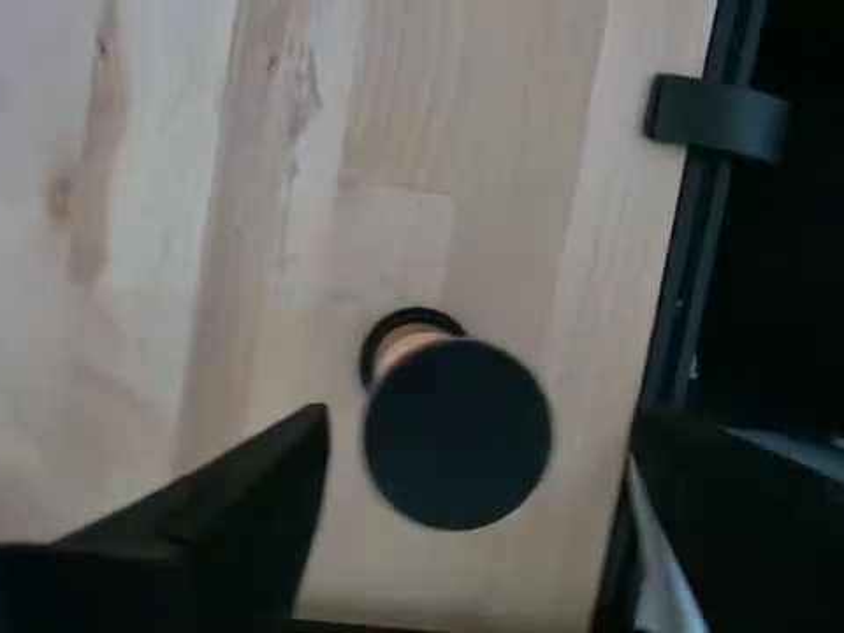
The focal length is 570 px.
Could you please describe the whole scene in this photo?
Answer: A pale wooden surface with visible grain and joined strips fills most of the view, with a black round-topped object that looks like a knob or peg standing on it. Dark gripper fingers reach in from the lower left and lower right. Along the right side there is a black rail with a dark clip-like piece near the top, and beyond it the scene is very dark.
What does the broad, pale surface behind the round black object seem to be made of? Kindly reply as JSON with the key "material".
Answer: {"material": "wood"}
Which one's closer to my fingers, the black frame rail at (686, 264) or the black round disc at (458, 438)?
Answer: the black round disc
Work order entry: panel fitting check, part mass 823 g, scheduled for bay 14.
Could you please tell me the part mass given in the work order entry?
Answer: The part mass given is 823 g.
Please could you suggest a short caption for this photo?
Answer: Gripper approaching a black-topped knob on wood
